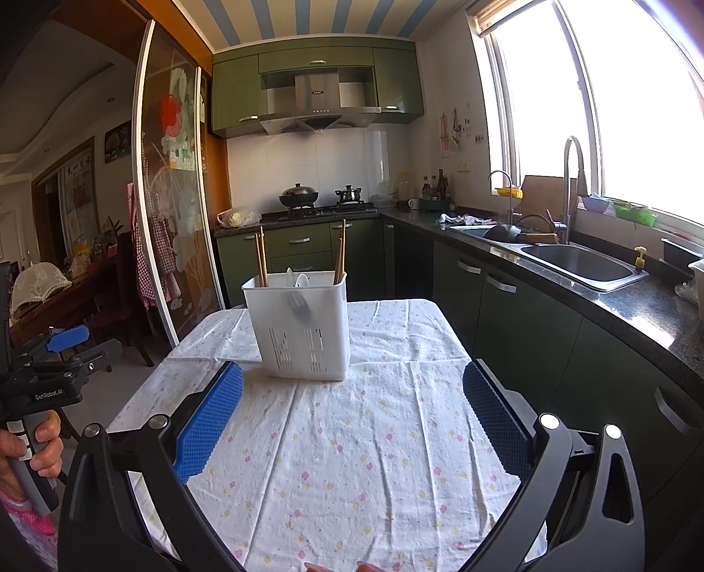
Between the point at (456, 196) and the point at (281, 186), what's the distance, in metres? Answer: 1.527 m
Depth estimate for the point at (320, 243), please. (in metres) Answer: 1.994 m
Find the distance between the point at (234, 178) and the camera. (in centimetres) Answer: 221.1 cm
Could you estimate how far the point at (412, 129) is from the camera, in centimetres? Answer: 218.3 cm
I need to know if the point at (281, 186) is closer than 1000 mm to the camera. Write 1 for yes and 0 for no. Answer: 0
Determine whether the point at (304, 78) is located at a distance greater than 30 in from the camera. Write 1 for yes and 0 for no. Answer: 1
